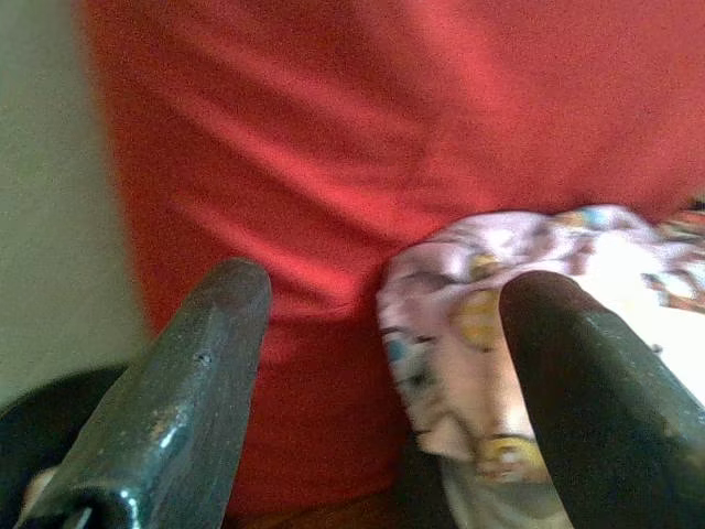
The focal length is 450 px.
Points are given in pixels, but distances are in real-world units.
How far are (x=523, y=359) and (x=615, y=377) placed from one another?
0.03m

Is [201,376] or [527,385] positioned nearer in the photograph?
[201,376]

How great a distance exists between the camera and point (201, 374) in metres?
0.06

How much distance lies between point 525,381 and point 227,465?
6.0cm

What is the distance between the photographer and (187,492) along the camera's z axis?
5.7cm

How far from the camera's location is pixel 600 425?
6.5cm

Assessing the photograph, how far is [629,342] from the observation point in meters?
0.07

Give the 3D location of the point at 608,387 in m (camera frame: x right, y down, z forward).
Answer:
(0.037, 0.018, 0.064)

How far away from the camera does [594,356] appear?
0.07 meters

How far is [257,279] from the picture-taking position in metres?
0.10

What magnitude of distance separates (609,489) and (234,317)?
0.06 meters

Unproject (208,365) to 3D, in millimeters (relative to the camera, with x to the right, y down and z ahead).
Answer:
(-21, 14, 63)

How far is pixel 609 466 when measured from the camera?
0.06 metres

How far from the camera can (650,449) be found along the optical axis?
57mm

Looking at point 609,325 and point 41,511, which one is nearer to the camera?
point 41,511

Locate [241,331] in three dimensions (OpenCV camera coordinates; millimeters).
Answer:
(-20, 11, 77)

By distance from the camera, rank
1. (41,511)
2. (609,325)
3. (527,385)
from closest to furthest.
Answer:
1. (41,511)
2. (609,325)
3. (527,385)

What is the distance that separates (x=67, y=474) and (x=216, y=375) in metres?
0.02

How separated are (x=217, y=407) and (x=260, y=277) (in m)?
0.04

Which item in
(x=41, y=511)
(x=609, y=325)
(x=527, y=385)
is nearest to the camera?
(x=41, y=511)

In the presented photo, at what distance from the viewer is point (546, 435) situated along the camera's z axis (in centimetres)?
8.2

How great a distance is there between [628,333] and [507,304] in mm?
33
